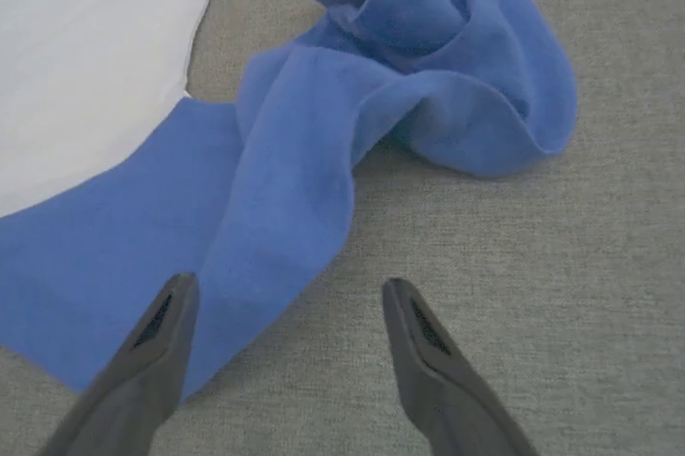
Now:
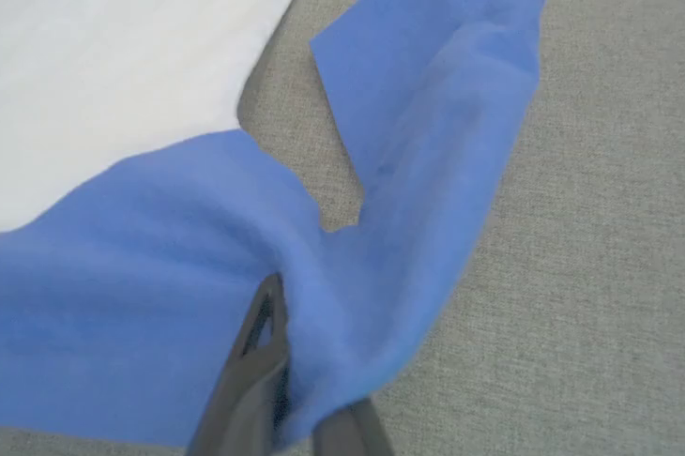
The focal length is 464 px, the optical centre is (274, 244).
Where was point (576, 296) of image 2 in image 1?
[613, 10]
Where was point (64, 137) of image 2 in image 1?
[98, 16]
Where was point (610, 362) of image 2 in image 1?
[661, 53]
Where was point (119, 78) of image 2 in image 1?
out of view
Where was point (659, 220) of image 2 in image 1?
out of view
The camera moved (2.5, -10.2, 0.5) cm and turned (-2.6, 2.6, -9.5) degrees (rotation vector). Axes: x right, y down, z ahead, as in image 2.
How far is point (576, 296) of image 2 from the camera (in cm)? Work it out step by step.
In image 1: (613, 10)
Lens distortion: too large to triangulate
Depth by eye ≈ 18.4 cm
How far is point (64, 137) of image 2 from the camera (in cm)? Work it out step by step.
In image 1: (98, 16)
Lens distortion: small
With the camera's turn undone = (98, 16) rotated by (2.6, -2.6, 9.5) degrees = (113, -44)
Disparity in y = -44 - 137 = -181 px
Pixels from centre = -44 - 244 = -288 px
Depth = (focal length * move down - pixels from centre * move ahead) / disparity = (464 * (-10.2) - (-288) * 0.5) / (-181) = (-4732.8 - (-144)) / (-181) = -4588.8 / (-181) = 25.4 cm
